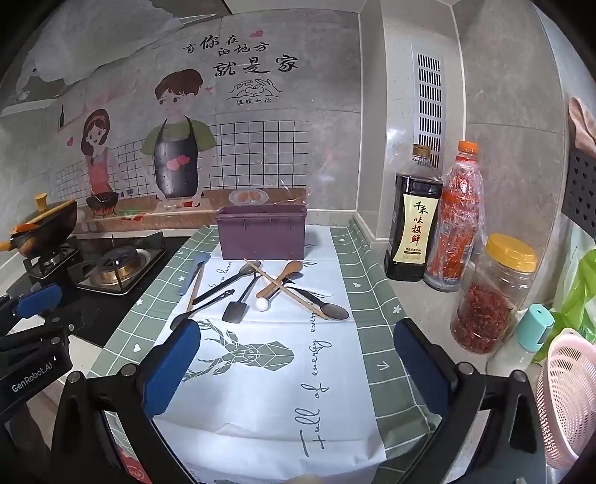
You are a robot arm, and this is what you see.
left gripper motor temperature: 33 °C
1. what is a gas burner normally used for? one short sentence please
it's used to heat pots and pans for cooking food.
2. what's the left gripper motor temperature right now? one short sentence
the left gripper motor is at 33 °c.
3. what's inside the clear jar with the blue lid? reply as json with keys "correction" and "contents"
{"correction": "the jar's lid is yellow, not blue", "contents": "small dark red pieces"}
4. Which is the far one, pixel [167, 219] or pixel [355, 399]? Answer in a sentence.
Pixel [167, 219] is deeper.
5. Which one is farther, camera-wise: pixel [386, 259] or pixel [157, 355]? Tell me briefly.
pixel [386, 259]
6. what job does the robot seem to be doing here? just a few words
sorting or tidying kitchen utensils
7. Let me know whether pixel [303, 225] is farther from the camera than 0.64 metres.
no
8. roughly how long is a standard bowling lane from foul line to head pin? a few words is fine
about 18 metres (60 feet)
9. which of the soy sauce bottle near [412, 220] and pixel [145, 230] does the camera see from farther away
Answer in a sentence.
Pixel [145, 230] is the more distant one.
